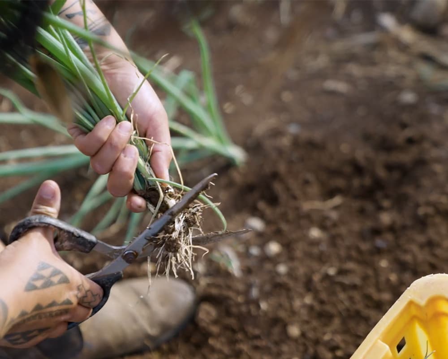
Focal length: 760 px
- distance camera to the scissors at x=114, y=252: 0.66 m.
